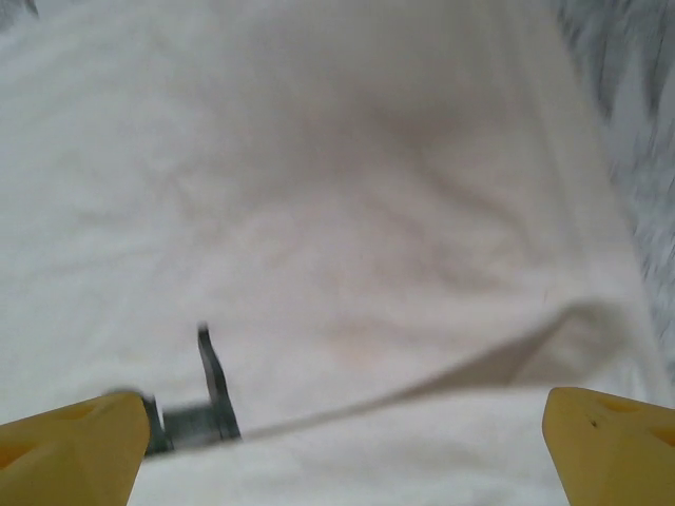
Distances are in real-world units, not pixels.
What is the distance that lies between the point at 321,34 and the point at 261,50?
0.111 ft

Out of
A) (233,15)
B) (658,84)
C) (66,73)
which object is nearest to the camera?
(658,84)

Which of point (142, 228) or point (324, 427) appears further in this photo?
point (142, 228)

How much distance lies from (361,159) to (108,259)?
15.7 centimetres

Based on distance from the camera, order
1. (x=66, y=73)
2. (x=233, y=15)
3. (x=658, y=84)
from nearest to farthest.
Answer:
1. (x=658, y=84)
2. (x=233, y=15)
3. (x=66, y=73)

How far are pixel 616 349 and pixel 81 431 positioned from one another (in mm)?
201

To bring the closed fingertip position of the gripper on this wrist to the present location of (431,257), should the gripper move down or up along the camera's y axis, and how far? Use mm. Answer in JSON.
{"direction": "up", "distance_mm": 33}

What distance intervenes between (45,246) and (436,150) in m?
0.235

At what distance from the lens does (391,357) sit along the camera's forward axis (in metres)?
0.202

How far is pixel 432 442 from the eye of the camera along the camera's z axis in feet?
0.647

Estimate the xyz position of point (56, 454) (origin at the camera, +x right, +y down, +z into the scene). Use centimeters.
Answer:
(-4.6, 3.3, 6.6)

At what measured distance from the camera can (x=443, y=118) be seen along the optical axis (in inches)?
7.87

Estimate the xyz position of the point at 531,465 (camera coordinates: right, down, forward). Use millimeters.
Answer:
(88, 98, 188)

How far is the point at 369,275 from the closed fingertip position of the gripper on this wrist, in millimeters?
116

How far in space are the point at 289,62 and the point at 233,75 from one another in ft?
0.106

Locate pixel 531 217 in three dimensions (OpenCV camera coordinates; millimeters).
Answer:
(88, -16, 190)

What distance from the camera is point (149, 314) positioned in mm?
231

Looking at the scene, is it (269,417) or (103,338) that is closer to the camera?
(269,417)

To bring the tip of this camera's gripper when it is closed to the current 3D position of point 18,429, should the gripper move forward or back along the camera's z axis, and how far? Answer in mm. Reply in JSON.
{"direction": "back", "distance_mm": 20}

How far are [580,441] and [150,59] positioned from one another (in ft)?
0.873

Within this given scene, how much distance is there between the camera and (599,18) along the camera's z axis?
0.186 meters

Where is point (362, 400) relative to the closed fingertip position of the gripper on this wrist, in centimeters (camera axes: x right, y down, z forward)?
(1.0, 3.8, 11.2)

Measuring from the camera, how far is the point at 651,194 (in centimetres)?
18.0

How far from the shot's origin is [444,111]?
0.200m

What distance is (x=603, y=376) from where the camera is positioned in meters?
0.182

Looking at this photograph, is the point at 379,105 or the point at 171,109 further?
the point at 171,109

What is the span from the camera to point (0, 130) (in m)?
0.257
